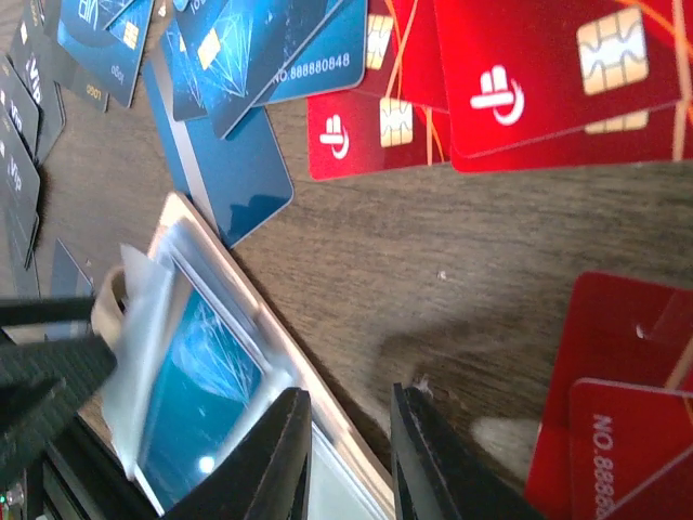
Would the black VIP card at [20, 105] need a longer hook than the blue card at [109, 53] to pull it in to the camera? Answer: yes
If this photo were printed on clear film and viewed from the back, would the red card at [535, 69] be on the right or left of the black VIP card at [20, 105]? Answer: left
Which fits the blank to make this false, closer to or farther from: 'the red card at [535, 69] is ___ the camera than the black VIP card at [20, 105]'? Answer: farther from
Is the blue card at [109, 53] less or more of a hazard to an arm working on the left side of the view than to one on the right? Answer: more
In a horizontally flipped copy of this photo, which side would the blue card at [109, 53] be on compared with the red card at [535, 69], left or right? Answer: right
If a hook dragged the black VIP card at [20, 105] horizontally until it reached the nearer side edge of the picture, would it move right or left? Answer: left
